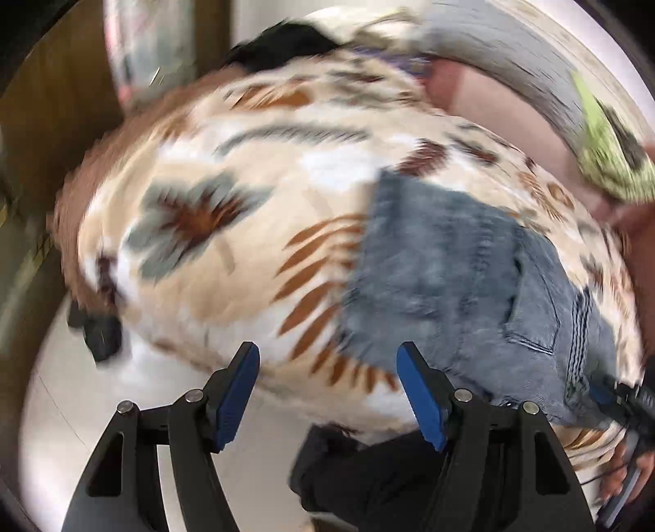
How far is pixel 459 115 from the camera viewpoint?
52.1 cm

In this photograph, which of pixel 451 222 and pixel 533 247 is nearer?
pixel 451 222

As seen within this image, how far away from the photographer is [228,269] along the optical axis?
19.3 cm

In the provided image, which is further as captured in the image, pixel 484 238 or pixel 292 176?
pixel 292 176

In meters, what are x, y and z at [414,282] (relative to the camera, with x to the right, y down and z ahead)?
(0.064, 0.001, 0.174)

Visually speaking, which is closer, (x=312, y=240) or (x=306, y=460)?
(x=312, y=240)

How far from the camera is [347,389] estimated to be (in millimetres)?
186

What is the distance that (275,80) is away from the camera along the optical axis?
41.0 cm

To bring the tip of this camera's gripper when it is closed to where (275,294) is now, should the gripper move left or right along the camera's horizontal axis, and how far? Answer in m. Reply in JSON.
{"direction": "left", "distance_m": 0.039}

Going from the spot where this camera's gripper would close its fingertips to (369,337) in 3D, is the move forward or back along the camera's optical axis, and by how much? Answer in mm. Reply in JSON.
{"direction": "forward", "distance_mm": 35}

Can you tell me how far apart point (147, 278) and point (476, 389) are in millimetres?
295

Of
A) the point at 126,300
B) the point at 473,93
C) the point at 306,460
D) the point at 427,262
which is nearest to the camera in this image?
the point at 427,262

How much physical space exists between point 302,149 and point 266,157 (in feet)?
0.16

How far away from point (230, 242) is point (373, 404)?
0.18 metres

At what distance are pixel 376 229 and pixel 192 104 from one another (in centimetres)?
39.9

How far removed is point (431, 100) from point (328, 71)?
11.82 inches

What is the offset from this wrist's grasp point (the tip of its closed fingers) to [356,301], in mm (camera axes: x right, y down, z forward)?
(20, -21, 39)

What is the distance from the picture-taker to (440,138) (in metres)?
0.38

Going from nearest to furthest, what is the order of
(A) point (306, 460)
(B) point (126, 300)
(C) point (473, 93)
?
1. (B) point (126, 300)
2. (A) point (306, 460)
3. (C) point (473, 93)

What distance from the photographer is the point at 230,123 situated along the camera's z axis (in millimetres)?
291

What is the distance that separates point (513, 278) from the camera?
0.18 meters

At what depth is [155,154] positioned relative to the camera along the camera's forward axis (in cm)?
24.1

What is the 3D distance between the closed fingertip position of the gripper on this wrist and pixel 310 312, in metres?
0.06

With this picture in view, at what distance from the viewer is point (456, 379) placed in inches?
6.11

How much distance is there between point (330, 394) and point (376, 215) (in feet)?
0.49

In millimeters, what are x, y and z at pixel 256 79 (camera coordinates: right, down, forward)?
(-155, -446, 405)

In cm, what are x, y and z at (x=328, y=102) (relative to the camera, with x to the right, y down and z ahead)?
(0.4, -31.7, 36.2)
